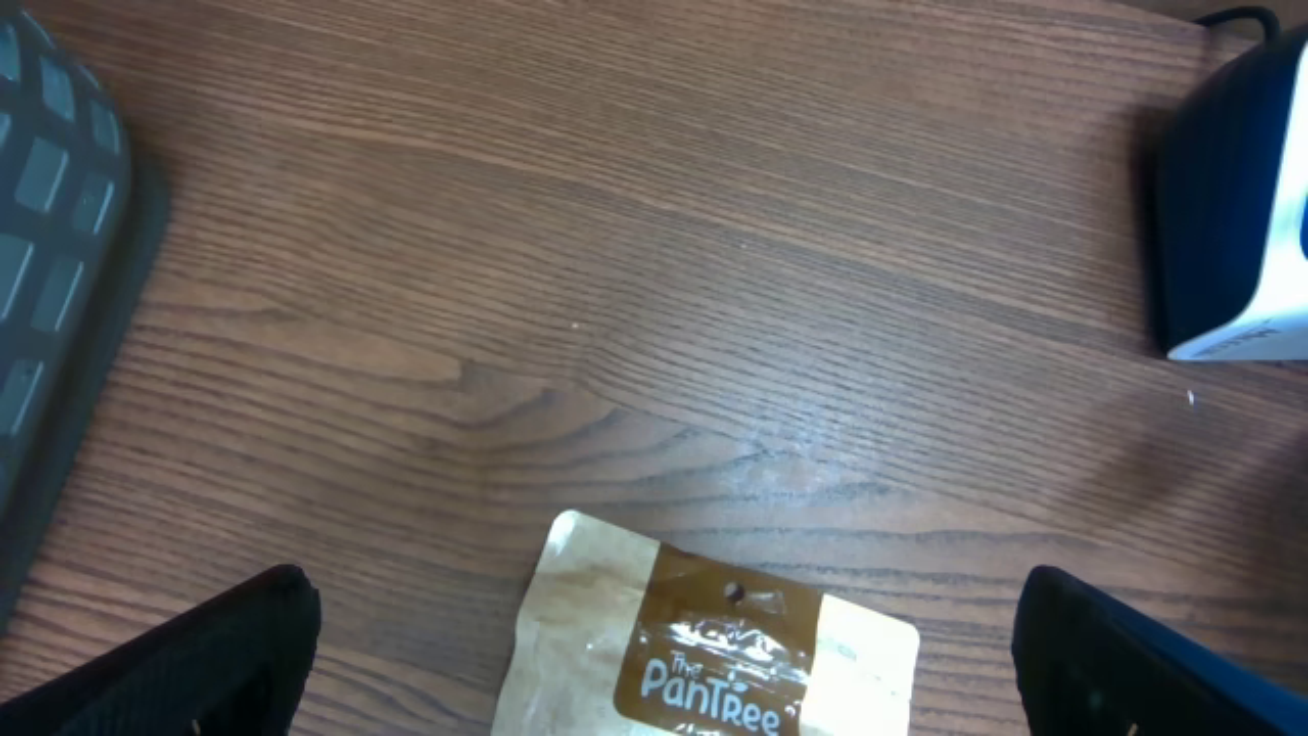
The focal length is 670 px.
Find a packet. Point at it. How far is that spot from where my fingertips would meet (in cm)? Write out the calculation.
Where the fingertips would meet: at (648, 605), depth ~ 9.5 cm
Packet: at (675, 645), depth ~ 24.9 cm
Ahead = object depth - fingertip depth = 24.9 - 9.5 = 15.4 cm
Right of the fingertips ~ 0.9 cm
Down from the fingertips ~ 6.9 cm
Distance = sqrt(ahead**2 + right**2 + down**2) = sqrt(15.4**2 + 0.9**2 + 6.9**2) = 16.9 cm
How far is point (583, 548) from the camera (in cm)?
26.8
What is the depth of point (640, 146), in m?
0.297
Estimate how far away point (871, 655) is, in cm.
26.1
